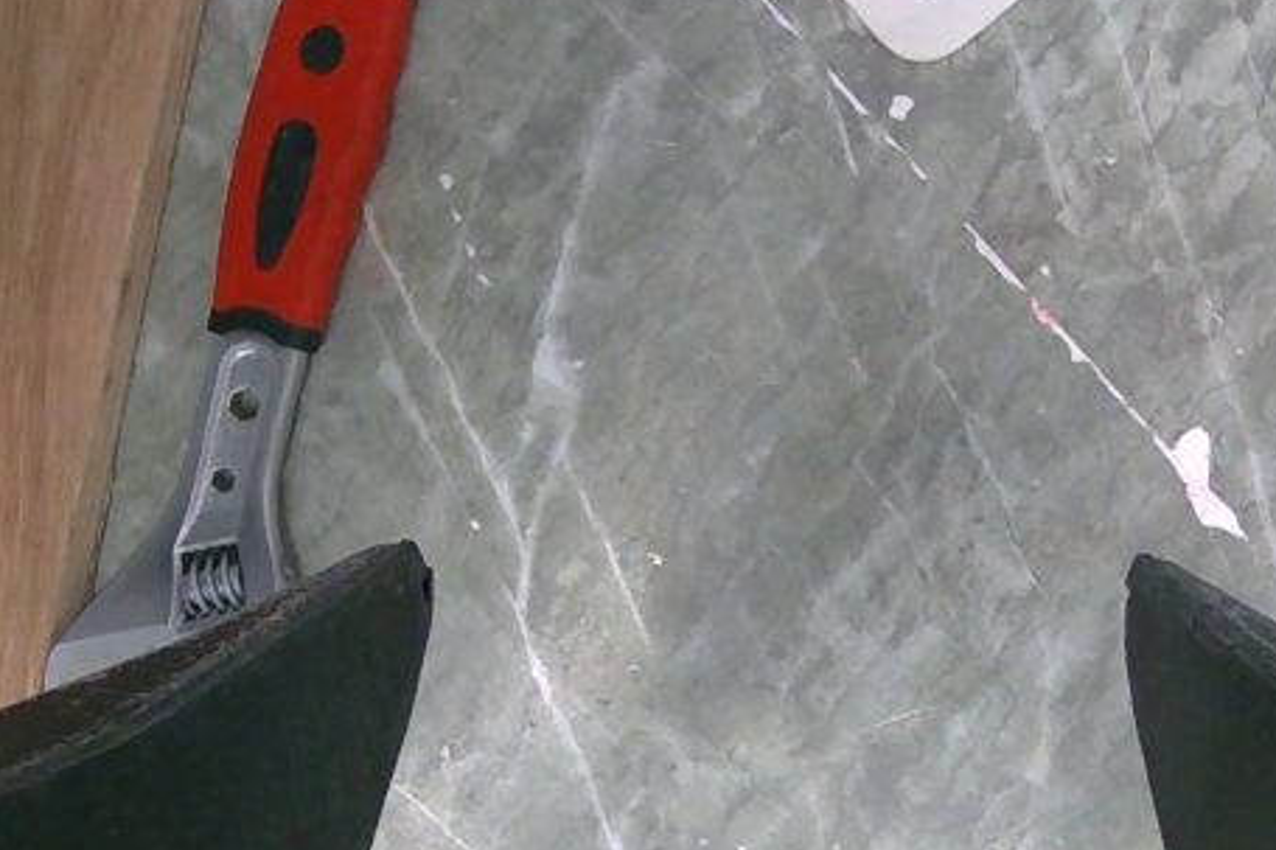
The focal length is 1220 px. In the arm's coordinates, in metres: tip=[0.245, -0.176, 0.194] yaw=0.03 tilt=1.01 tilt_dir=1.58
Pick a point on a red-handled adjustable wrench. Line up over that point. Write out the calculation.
Red-handled adjustable wrench: pixel (208, 565)
Where the gripper would land: (785, 583)
Error right in the image ≈ -0.152 m
Error up in the image ≈ 0.004 m
Image right, in the arm's axes = (cos(yaw), sin(yaw)) = (cos(0.03), sin(0.03)) = (1.000, 0.030)
Image up, in the arm's axes = (-sin(yaw), cos(yaw)) = (-0.030, 1.000)
Move = error right × image right + error up × image up = -0.152 × (1.000, 0.030) + 0.004 × (-0.030, 1.000) = (-0.152, -0.001) m
New position = tip + move = (0.245, -0.176) + (-0.152, -0.001) = (0.093, -0.177) m
Distance to move = √((-0.152)² + (-0.001)²) = 0.152 m
Already lined up (within 0.02 m)? 0.152 ≥ 0.02, so no
